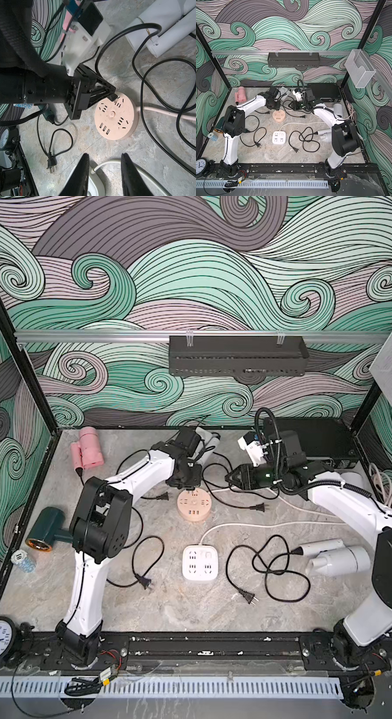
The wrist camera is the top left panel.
range to the black plug at pixel x=113, y=98 from gripper tips = 17.4cm
